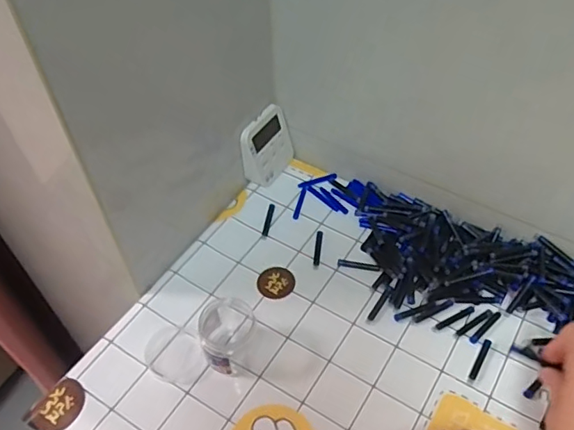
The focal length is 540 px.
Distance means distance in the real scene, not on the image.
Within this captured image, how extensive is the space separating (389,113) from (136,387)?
391 millimetres

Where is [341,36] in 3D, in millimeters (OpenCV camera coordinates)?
(59, -191, 582)

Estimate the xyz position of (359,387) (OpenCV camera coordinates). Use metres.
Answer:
(0.068, 0.162, 0.495)

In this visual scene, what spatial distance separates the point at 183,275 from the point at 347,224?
19.6 centimetres

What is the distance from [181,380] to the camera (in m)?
0.50

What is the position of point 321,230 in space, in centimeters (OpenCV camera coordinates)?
(4.1, 1.8, 62.2)

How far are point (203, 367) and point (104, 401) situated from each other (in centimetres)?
9.2

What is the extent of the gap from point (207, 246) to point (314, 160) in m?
0.19

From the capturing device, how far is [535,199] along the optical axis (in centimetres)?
54.9

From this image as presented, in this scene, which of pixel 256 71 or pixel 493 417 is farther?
pixel 256 71

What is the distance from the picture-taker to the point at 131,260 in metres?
0.56

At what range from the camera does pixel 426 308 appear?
1.798ft

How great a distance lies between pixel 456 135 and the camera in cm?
57.3

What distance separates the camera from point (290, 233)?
61.9 cm

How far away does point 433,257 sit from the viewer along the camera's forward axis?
0.57 m

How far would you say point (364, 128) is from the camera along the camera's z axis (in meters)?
0.63

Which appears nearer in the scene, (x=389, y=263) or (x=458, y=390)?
(x=458, y=390)

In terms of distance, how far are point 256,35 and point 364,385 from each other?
38.5cm

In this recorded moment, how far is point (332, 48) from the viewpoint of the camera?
0.59m

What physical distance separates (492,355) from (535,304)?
77 mm

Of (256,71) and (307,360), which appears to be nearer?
(307,360)
